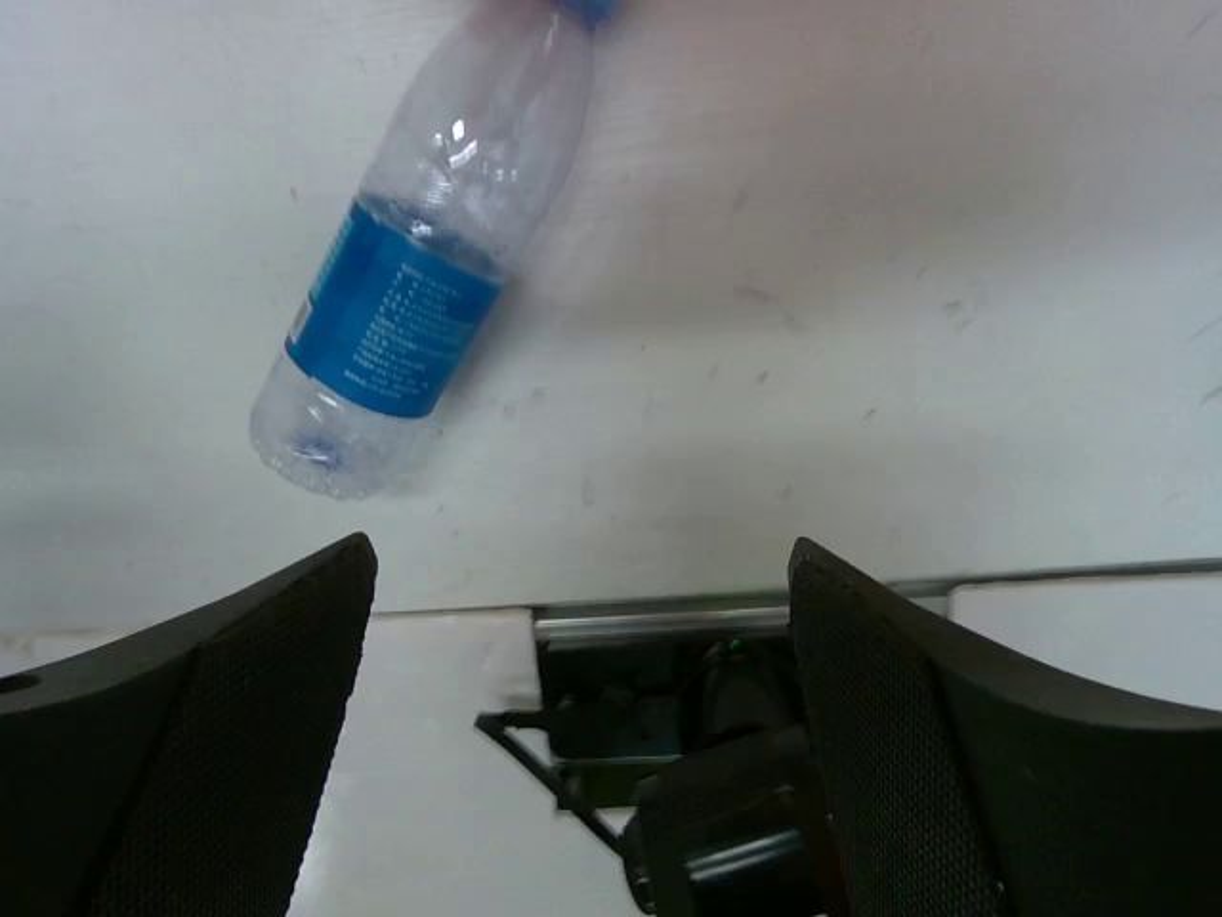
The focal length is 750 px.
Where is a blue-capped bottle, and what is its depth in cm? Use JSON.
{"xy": [468, 170], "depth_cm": 26.1}
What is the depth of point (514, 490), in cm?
35.5
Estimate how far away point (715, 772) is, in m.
0.263
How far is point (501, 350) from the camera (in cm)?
33.3
